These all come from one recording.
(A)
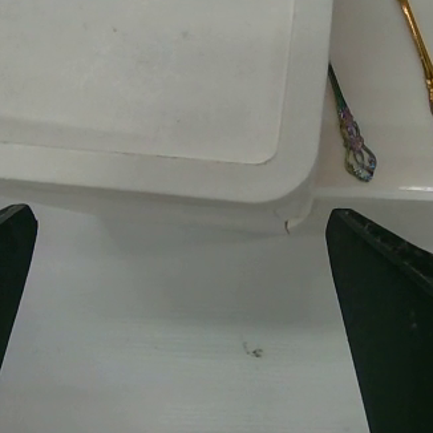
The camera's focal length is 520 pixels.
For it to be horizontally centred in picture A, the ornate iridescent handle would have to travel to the left.
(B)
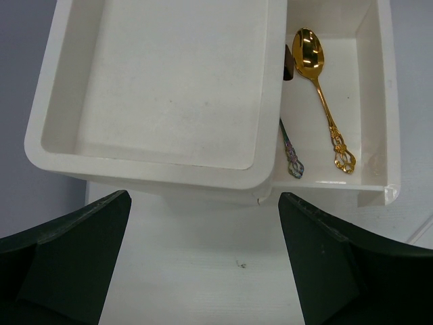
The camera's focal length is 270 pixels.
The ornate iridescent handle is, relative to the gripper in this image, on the right.
